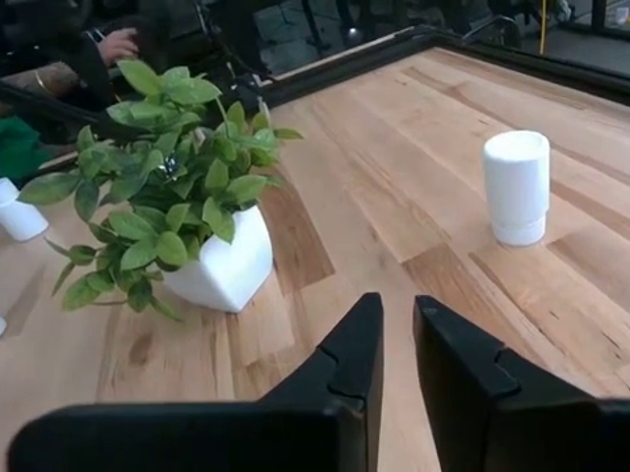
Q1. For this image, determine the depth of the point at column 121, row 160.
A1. 0.24 m

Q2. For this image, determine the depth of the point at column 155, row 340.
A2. 0.33 m

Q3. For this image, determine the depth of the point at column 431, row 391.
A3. 0.09 m

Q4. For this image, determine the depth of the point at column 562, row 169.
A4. 0.33 m

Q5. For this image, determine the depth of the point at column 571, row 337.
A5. 0.21 m

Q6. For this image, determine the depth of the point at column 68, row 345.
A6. 0.36 m

